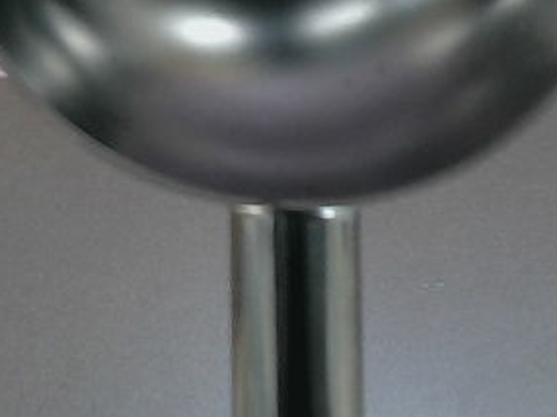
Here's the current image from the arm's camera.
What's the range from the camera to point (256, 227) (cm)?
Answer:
about 10.1 cm
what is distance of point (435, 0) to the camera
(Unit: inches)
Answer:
about 4.6 in
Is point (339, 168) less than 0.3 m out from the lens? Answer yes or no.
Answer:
yes
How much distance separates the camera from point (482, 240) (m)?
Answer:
about 0.307 m
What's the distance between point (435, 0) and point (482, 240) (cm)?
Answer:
about 19.9 cm
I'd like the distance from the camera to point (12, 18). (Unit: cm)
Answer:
about 11.0 cm
